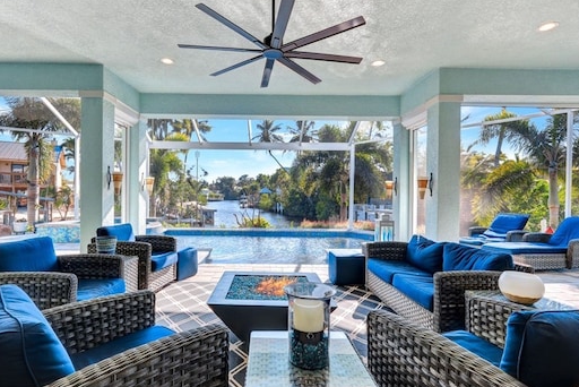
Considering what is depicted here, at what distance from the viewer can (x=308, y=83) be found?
17.0ft

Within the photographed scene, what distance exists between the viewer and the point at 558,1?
10.1ft

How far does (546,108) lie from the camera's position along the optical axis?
5.58 metres

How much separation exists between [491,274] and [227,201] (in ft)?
24.5

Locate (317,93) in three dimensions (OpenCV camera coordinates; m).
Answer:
(0.47, -1.77, 5.75)

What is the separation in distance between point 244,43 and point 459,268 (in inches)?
128

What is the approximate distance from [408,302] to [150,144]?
6287 millimetres

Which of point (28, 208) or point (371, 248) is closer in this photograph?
point (371, 248)

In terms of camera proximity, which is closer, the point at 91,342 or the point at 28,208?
the point at 91,342

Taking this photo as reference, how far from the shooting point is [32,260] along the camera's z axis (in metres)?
2.43

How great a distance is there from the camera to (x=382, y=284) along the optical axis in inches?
135

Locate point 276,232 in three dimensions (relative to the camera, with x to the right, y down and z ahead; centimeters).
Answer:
(-40, 113, 921)

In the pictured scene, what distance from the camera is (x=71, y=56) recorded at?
4.12 meters

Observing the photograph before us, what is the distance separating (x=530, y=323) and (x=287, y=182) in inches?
319

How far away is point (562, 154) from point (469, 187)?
1694 mm

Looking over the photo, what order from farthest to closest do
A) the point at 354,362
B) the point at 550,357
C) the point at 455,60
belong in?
1. the point at 455,60
2. the point at 354,362
3. the point at 550,357

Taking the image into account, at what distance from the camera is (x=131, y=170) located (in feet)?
19.3

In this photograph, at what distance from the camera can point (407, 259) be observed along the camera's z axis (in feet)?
12.6

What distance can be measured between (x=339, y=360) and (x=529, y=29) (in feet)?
13.4

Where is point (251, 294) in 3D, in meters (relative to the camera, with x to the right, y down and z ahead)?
(-0.31, 0.80, 2.50)

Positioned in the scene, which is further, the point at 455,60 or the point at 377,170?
the point at 377,170

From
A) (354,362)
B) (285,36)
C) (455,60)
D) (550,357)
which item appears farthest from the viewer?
(455,60)

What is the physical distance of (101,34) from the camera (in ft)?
11.6
